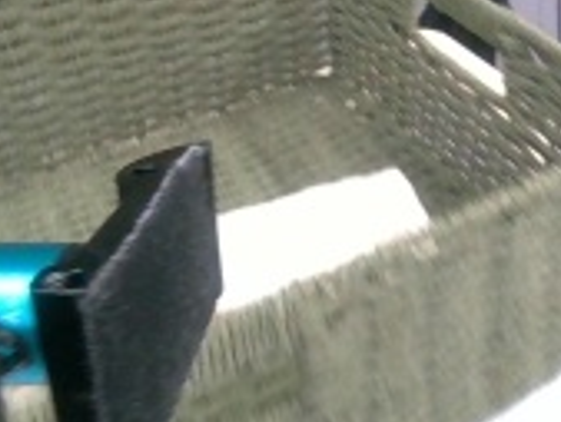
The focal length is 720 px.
How far are the point at <446, 340> and the point at <237, 214> from each other (inches)? Format: JSON
=> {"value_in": 6}
So how far away from us is the basket at <426, 314> in this picture (inches)? Format: JSON
=> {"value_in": 9}
Guess how far the point at <237, 214> is from the lens. Give it in inches. Format: JSON
=> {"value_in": 15}
For this image, determine the depth of the point at <356, 137>. Give it in inches. Format: JSON
=> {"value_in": 17}
camera to the point at <446, 340> longer than camera to the point at <297, 287>? Format: JSON
=> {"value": true}
